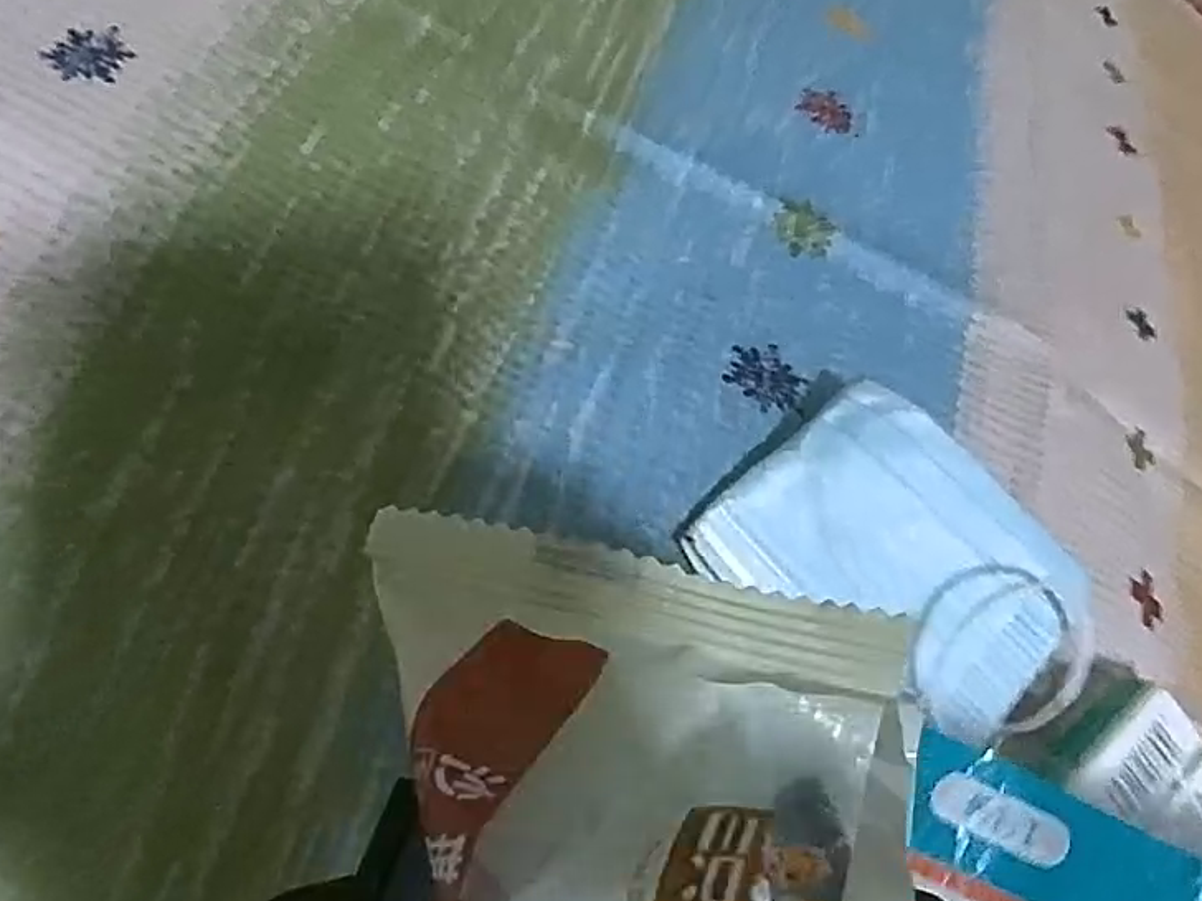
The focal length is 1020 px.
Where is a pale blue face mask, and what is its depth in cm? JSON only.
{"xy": [869, 505], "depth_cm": 22.5}
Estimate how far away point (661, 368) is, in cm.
24.0
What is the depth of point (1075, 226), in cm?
33.8
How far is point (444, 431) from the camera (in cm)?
21.2
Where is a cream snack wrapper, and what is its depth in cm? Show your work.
Pixel: (639, 743)
Opposite edges: (425, 830), (856, 830)
Size in pixels = 856 - 425 = 431 px
Physical size ≈ 4.4 cm
Distance from the camera = focal length · physical size / size in pixels = 1020 · 4.4 / 431 = 10.4 cm
